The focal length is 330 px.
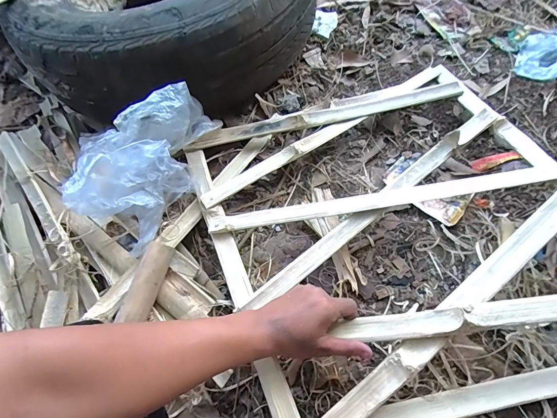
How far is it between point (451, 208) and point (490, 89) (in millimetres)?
295

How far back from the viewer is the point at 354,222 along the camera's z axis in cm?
47.3

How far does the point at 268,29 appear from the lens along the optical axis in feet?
1.730

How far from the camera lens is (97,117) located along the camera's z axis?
2.066 ft

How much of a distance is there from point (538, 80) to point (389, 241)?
18.13 inches

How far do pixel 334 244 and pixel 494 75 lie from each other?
511 millimetres

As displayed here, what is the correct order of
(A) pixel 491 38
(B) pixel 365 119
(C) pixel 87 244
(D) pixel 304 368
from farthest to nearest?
(A) pixel 491 38, (B) pixel 365 119, (C) pixel 87 244, (D) pixel 304 368

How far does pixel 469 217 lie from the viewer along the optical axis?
1.688ft

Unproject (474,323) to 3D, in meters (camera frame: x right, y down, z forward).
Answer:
(0.215, 0.125, 0.361)

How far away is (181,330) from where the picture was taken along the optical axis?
0.321 meters

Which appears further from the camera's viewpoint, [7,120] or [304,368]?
[7,120]

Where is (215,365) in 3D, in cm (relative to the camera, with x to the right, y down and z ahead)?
(-6.2, 15.4, 32.4)

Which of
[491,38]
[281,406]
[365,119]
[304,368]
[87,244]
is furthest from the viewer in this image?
[491,38]

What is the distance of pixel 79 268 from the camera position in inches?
18.76

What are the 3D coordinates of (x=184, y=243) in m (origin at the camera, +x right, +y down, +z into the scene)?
(-0.151, 0.056, 0.534)

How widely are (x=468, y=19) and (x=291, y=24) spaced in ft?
1.514

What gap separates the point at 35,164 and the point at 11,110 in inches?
10.83

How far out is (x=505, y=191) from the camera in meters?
0.533

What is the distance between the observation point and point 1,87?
77.0 cm

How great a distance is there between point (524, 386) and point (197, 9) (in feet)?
2.113

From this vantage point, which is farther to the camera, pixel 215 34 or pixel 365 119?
pixel 365 119

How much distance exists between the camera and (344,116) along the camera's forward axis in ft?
1.913
